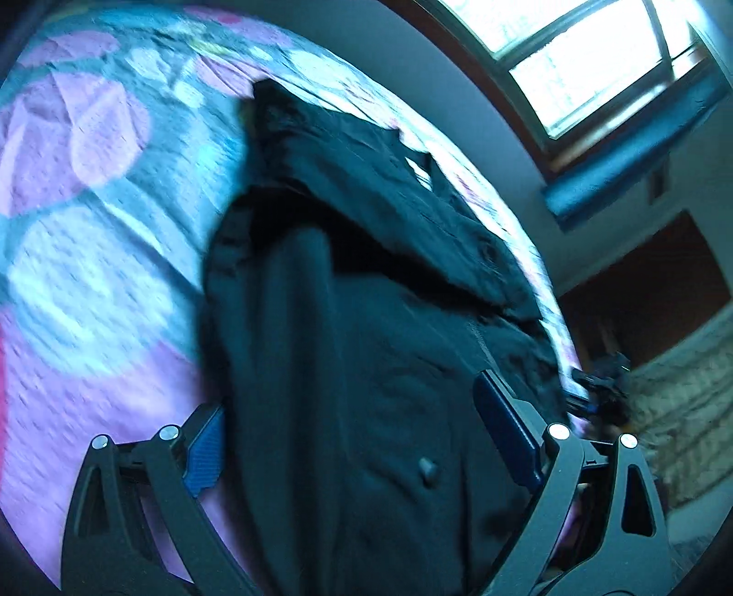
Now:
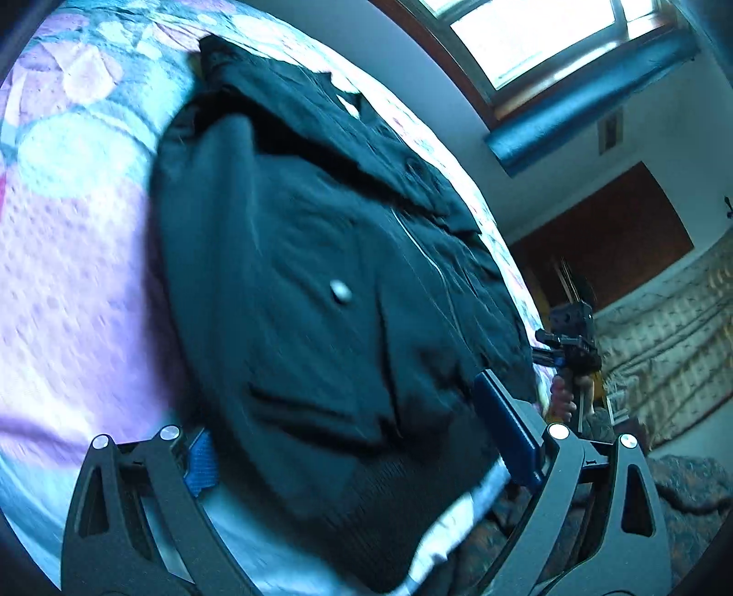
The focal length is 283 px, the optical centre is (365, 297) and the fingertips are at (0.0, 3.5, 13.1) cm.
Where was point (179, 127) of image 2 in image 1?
[231, 244]
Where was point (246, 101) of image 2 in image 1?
[319, 206]
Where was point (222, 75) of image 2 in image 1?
[286, 158]
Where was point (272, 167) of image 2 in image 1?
[352, 300]
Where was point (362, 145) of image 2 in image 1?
[442, 237]
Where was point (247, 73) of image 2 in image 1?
[318, 156]
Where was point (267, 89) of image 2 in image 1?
[344, 181]
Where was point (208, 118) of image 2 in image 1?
[270, 229]
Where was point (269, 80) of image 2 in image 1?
[344, 164]
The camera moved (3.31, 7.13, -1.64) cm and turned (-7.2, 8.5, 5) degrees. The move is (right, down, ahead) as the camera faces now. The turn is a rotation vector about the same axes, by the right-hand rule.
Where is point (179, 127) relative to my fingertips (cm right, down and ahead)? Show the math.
Same point in image 1: (231, 244)
Lens distortion: too large to triangulate
Depth ≈ 12.1 cm
Right of the camera ≈ -11.3 cm
Down from the camera ≈ -10.4 cm
From the fingertips = (right, down, depth) - fingertips = (-11.3, -10.4, 12.1) - (0.0, 3.5, 13.1) = (-11.3, -13.9, -1.0) cm
Between the fingers? no
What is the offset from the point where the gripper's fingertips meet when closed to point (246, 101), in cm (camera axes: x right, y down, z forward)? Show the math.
Same point in image 1: (319, 206)
Lens distortion: too large to triangulate
Depth ≈ 14.6 cm
Right of the camera ≈ -8.1 cm
Down from the camera ≈ -13.4 cm
From the fingertips = (right, down, depth) - fingertips = (-8.1, -13.4, 14.6) - (0.0, 3.5, 13.1) = (-8.1, -16.9, 1.5) cm
Between the fingers? no
